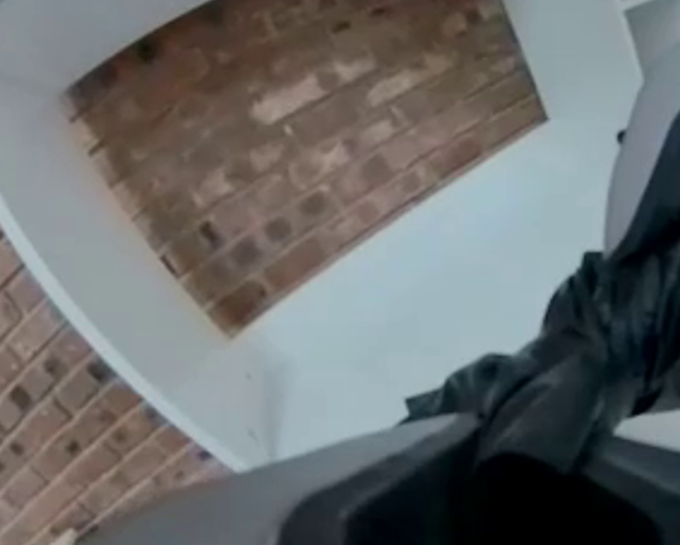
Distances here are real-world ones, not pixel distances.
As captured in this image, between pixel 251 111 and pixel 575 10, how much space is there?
538 millimetres

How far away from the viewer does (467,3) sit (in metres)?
0.584

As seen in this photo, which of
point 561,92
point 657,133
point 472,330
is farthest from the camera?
point 561,92

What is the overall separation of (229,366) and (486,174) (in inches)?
20.43

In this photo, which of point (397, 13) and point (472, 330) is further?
point (397, 13)

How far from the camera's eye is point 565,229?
17.55 inches

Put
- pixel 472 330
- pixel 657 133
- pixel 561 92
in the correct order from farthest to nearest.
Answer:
pixel 561 92 → pixel 472 330 → pixel 657 133

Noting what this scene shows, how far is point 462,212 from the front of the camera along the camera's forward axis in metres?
0.589

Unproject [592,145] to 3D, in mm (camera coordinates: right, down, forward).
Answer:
(448, -238, 527)

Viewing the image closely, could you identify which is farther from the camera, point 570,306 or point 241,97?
point 241,97

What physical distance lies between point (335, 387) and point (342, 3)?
612 mm

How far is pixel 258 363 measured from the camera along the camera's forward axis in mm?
597

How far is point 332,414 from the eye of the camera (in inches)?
17.65

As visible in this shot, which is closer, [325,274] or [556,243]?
[556,243]

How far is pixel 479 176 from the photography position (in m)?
0.597

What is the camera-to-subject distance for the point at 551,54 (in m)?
0.488

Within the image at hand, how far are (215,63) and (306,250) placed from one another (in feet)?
1.118

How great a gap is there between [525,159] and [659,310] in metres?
0.588

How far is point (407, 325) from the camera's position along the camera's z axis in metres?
0.495

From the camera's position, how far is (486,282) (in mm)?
465

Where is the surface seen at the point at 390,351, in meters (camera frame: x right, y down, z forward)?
(0.063, 0.105, 0.477)

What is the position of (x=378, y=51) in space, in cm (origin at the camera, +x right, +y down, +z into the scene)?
(4.6, -39.1, 58.8)

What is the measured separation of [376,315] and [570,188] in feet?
1.269
